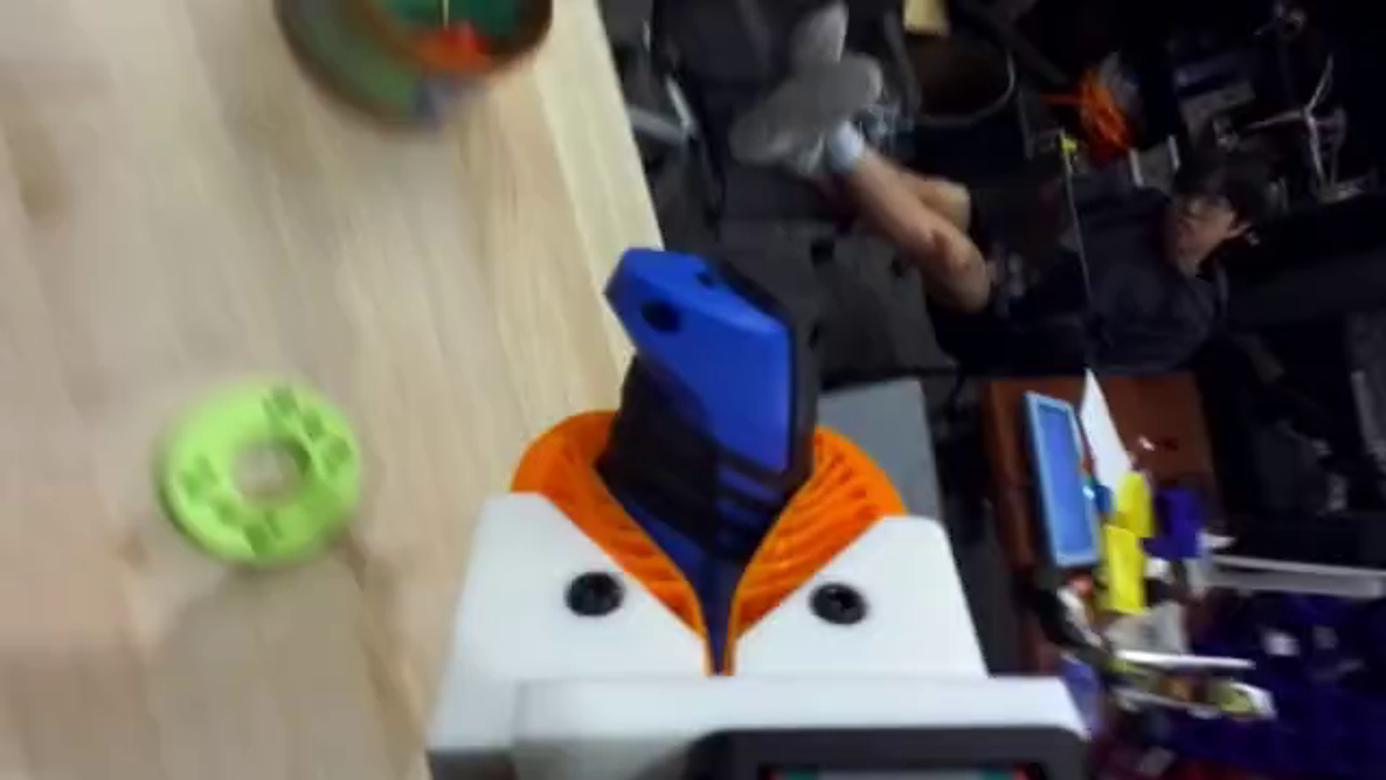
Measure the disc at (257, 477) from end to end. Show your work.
True size ≈ 9.2 cm
Edge pixels: (257, 382), (257, 566)
Size in pixels = 566 − 382 = 184 px
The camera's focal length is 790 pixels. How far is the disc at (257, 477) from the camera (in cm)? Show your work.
Depth = focal length × true size / size in pixels = 790 × 9.2 / 184 = 39.5 cm
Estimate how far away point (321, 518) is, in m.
0.41
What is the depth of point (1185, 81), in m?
2.81
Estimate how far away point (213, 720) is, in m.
0.37
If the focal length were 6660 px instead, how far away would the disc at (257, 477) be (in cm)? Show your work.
Depth = focal length × true size / size in pixels = 6660 × 9.2 / 184 = 333.0 cm
